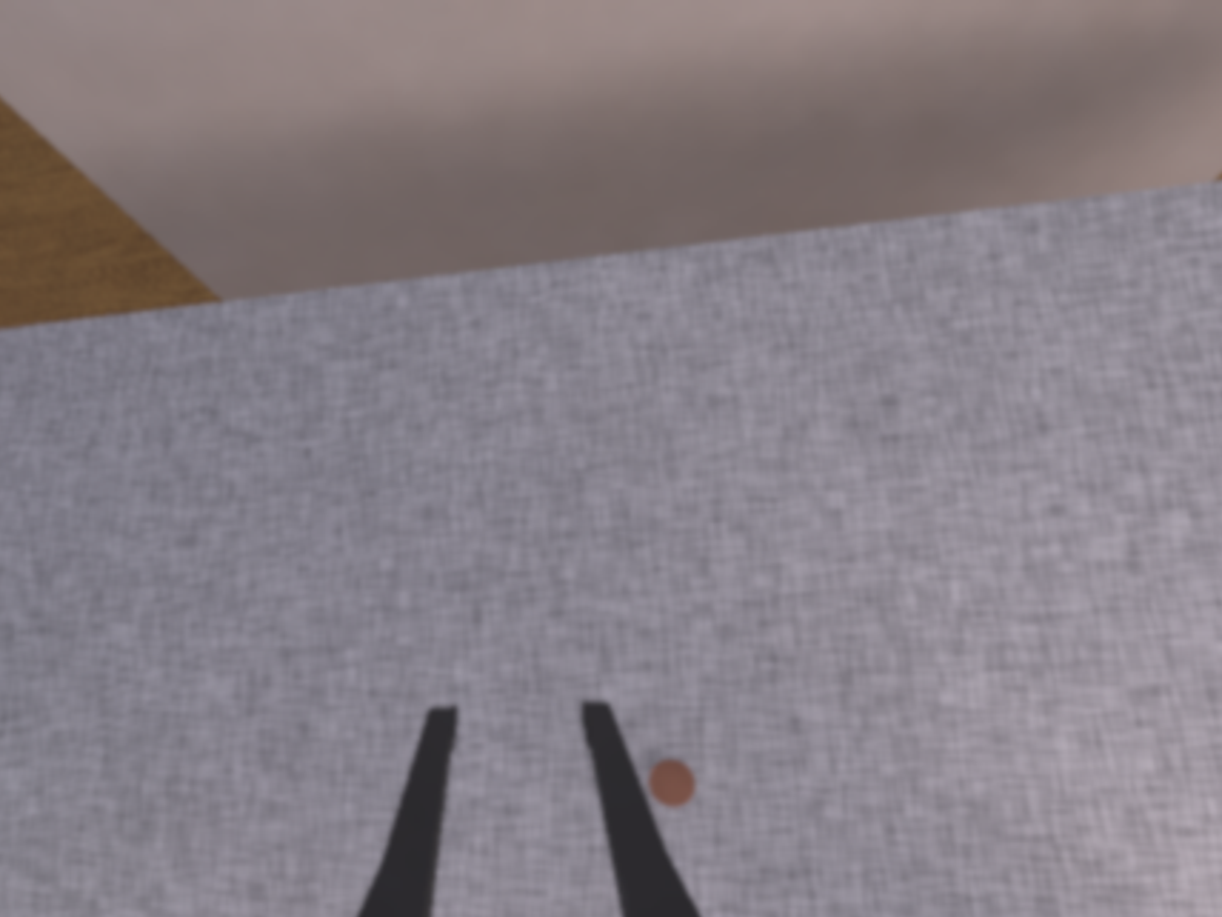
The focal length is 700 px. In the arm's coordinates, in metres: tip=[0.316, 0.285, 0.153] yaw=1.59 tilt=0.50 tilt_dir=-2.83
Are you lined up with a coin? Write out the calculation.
Coin: at (672, 784)
Where the gripper would land: (579, 690)
Offset right in the image ~ 0.046 m
Offset up in the image ~ -0.049 m
Image right, in the arm's axes = (cos(yaw), sin(yaw)) = (cos(1.59), sin(1.59)) = (-0.019, 1.000)
Image up, in the arm's axes = (-sin(yaw), cos(yaw)) = (-1.000, -0.019)
Move = offset right * image right + offset up * image up = 0.046 * (-0.019, 1.000) + (-0.049) * (-1.000, -0.019) = (0.048, 0.047) m
New position = tip + move = (0.316, 0.285) + (0.048, 0.047) = (0.364, 0.332) m
Length of the move = sqrt(0.048**2 + 0.047**2) = 0.067 m
Lined up (within 0.02 m)? 0.067 >= 0.02, so no
